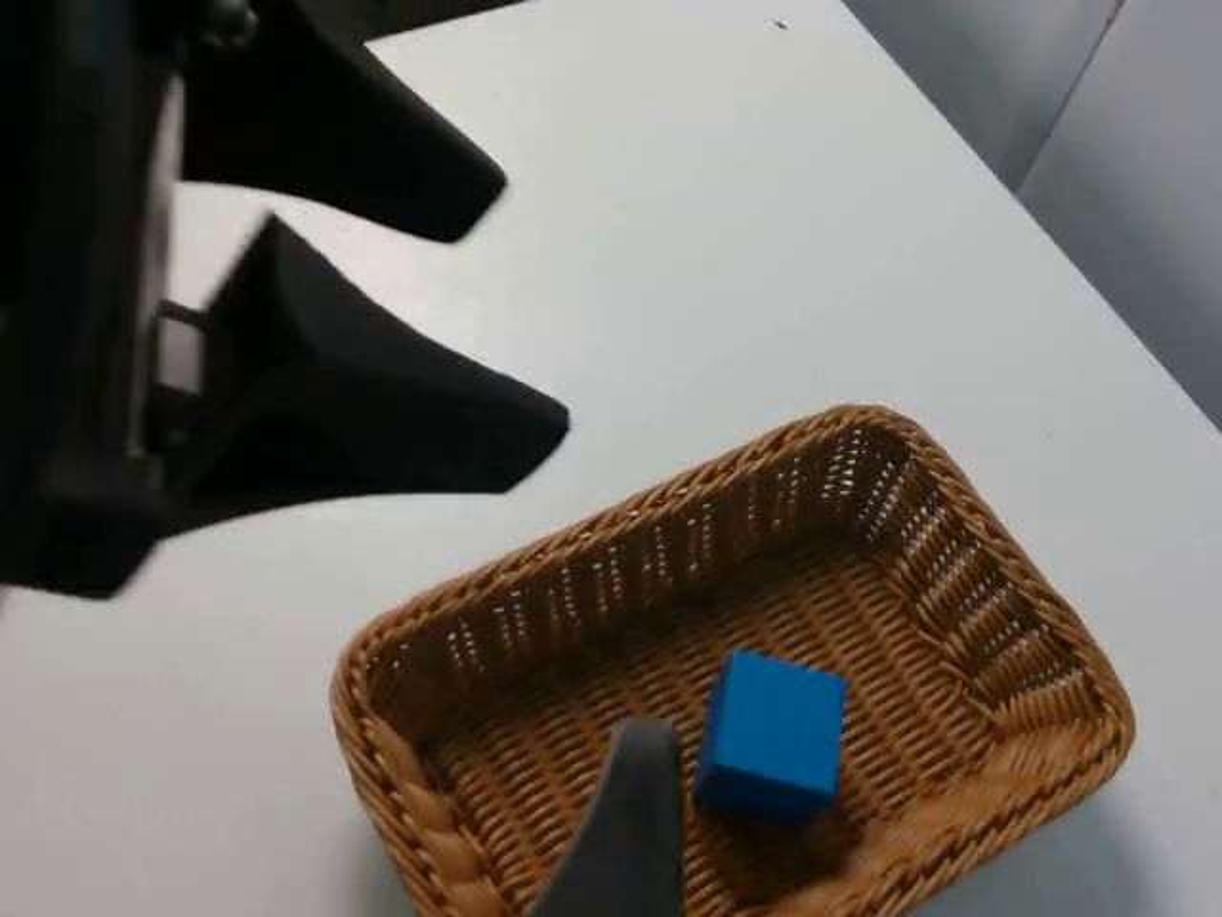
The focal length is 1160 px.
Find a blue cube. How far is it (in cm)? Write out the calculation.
Position in the image: (772, 736)
Endpoints: (759, 815), (788, 661)
Size in the image = √((788 - 759)² + (815 - 661)²) = 157 px
Actual size ≈ 6.6 cm
Depth = focal length × actual size / size in the image = 1160 × 6.6 / 157 = 48.8 cm
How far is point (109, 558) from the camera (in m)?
0.158
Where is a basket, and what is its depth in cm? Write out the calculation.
Position in the image: (380, 696)
Endpoints: (399, 878), (1043, 577)
Size in the image = √((1043 - 399)² + (878 - 577)²) = 711 px
Actual size ≈ 30.3 cm
Depth = focal length × actual size / size in the image = 1160 × 30.3 / 711 = 49.4 cm
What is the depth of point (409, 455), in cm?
20.1
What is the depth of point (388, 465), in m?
0.201
